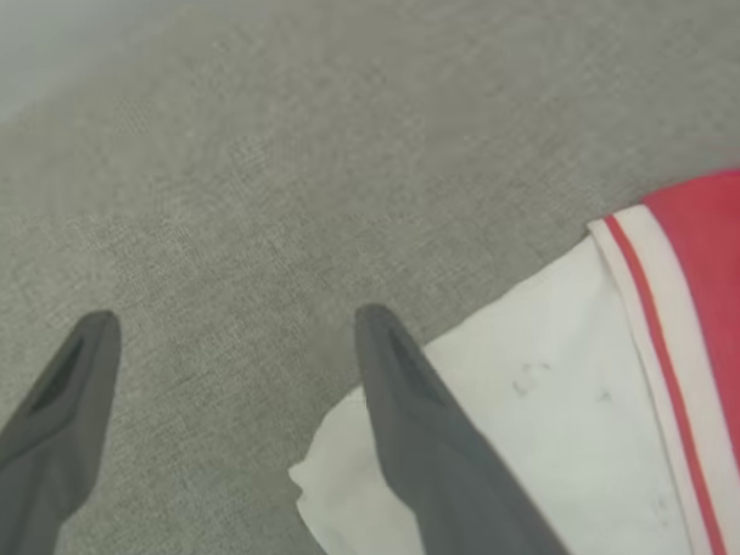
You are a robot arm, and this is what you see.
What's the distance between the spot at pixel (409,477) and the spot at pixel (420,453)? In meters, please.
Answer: 0.006 m
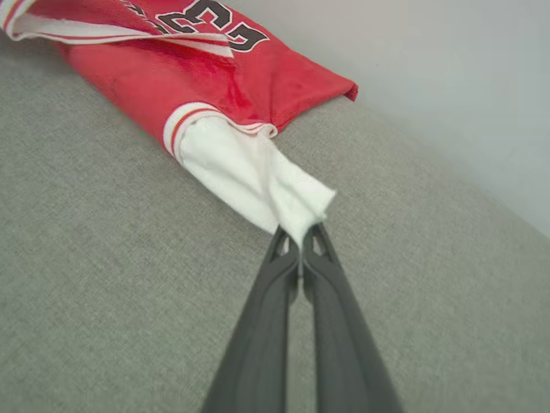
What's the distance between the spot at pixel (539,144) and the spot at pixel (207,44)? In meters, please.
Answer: 0.438 m
